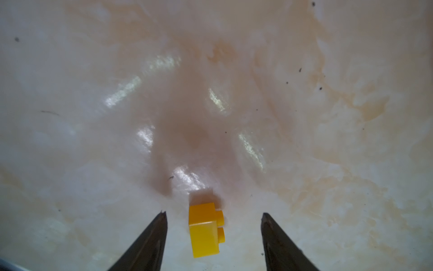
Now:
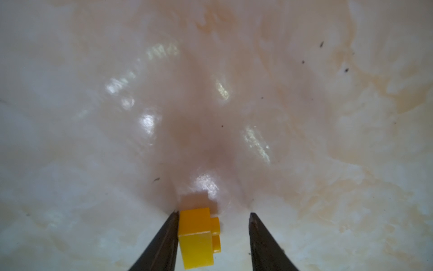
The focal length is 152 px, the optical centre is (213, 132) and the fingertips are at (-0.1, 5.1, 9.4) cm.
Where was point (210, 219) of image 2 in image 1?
[215, 212]
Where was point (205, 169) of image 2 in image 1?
[210, 169]
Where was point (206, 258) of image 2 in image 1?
[212, 247]
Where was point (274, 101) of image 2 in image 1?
[266, 112]
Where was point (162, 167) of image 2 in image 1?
[176, 167]
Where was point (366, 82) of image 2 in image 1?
[337, 97]
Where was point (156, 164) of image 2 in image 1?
[171, 164]
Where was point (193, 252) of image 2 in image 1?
[201, 241]
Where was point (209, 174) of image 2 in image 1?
[214, 173]
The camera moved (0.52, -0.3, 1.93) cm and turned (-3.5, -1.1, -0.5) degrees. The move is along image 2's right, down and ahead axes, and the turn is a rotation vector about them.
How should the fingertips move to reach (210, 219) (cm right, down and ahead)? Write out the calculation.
Same point in image 1: (215, 212)
Lens distortion: small
With the camera's turn undone = (215, 212) rotated by (3.5, 1.1, 0.5) degrees = (217, 201)
Disparity in y = 201 - 219 = -18 px
Pixels from centre = 201 - 132 = 69 px
Depth = (focal length * move down - pixels from centre * move ahead) / disparity = (152 * (-0.3) - 69 * 1.93) / (-18) = (-45.6 - 133.17) / (-18) = -178.77 / (-18) = 9.9 cm
Right of the camera ~ -0.2 cm
Down from the camera ~ 5.3 cm
Offset = (right, down, depth) - fingertips = (-0.2, 5.3, 9.9) - (-0.1, 5.1, 9.4) = (-0.1, 0.2, 0.5) cm
Would the fingertips close on that exact spot? yes
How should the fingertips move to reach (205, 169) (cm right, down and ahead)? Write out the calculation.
Same point in image 1: (210, 169)
Lens distortion: small, but non-square pixels can throw off triangulation
Estimated depth ~ 8.9 cm
Right of the camera ~ -0.5 cm
Down from the camera ~ 2.0 cm
Offset = (right, down, depth) - fingertips = (-0.5, 2.0, 8.9) - (-0.1, 5.1, 9.4) = (-0.4, -3.1, -0.5) cm
Would the fingertips close on that exact spot? no
